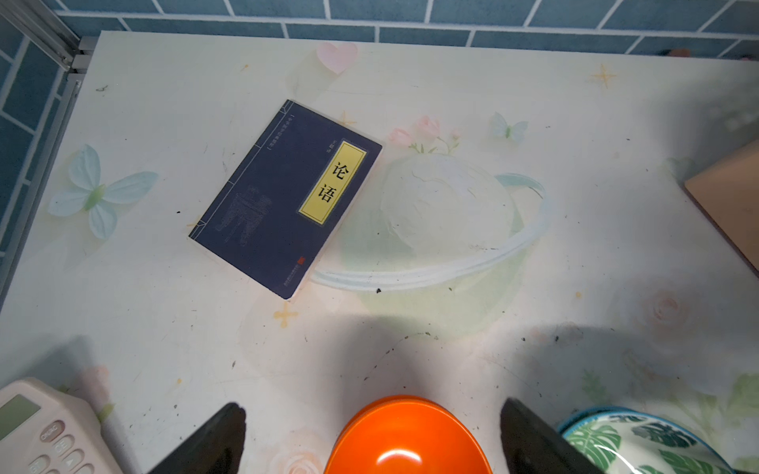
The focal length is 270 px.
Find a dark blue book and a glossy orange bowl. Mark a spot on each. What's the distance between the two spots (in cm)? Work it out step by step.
Dark blue book: at (267, 224), depth ≈ 27.3 cm
Glossy orange bowl: at (404, 435), depth ≈ 21.4 cm
Offset across the image ≈ 21.2 cm
Depth offset = 27.3 − 21.4 = 5.9 cm
Total distance = √(offset across the image² + depth offset²) = √(21.2² + 5.9²) = 22.0 cm
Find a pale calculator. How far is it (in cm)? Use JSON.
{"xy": [59, 450], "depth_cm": 21.5}
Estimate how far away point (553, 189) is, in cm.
29.2
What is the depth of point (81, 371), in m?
0.249
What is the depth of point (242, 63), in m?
0.331
